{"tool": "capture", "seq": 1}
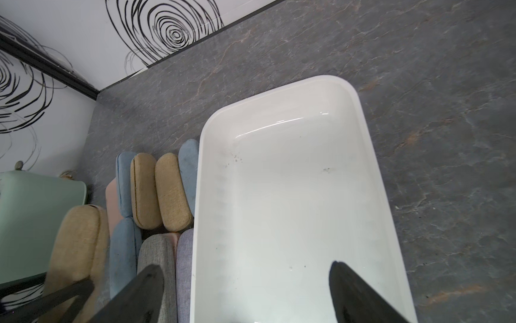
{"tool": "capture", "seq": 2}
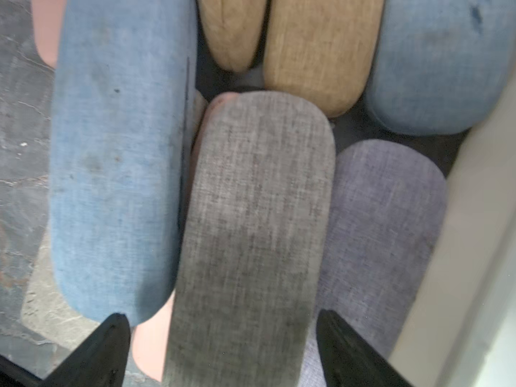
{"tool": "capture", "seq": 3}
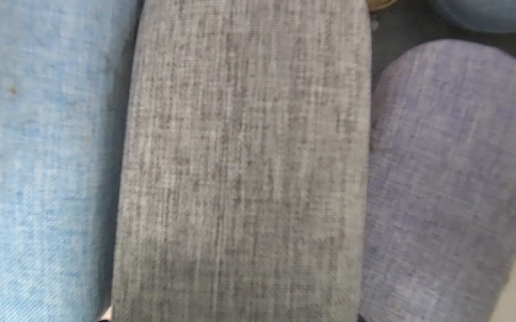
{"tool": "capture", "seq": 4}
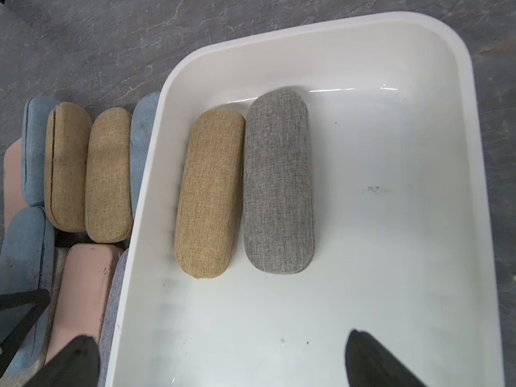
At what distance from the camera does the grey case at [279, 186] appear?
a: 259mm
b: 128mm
a
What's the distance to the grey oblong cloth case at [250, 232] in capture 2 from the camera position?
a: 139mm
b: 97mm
b
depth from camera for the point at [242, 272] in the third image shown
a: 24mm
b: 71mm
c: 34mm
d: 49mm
b
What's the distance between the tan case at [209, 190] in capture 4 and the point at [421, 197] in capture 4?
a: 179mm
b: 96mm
a
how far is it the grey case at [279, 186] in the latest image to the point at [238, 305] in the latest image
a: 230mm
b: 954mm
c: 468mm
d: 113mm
d
